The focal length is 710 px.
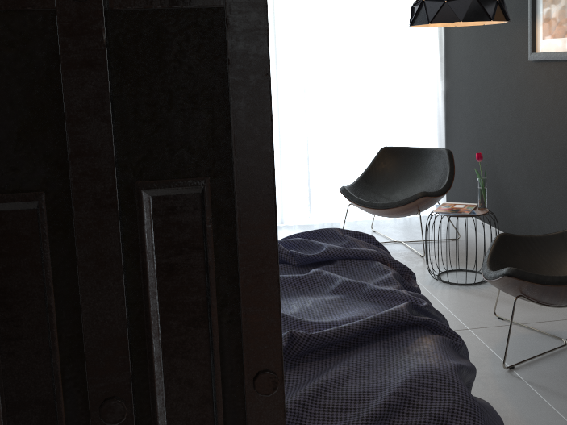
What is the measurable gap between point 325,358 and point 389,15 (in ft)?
14.4

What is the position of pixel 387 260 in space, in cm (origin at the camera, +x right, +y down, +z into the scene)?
(41, 19, 284)

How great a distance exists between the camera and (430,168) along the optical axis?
5.48 metres

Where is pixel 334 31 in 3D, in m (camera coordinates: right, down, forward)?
(0.43, -1.53, 5.90)

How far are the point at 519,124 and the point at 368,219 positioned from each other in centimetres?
182

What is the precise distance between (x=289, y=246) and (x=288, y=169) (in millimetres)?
3022

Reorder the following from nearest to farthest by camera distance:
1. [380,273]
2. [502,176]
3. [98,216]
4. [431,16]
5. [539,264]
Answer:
1. [98,216]
2. [380,273]
3. [539,264]
4. [431,16]
5. [502,176]

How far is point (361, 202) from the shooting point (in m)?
5.10

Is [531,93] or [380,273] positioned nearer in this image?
[380,273]

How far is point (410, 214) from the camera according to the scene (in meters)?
5.07

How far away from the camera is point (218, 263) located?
2.00 feet

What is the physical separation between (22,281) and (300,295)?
211 cm

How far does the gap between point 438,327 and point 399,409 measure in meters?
0.45

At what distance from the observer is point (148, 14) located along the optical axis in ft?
1.84

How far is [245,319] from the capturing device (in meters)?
0.62

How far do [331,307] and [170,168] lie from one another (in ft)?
6.45

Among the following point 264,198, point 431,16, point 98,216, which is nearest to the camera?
point 98,216

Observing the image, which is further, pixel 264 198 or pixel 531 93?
pixel 531 93

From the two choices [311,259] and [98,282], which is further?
[311,259]

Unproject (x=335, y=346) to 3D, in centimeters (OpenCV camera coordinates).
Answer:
(16, 41, 221)

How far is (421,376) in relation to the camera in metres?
1.98

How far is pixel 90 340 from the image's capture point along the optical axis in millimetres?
584

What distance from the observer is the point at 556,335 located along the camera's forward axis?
353 cm
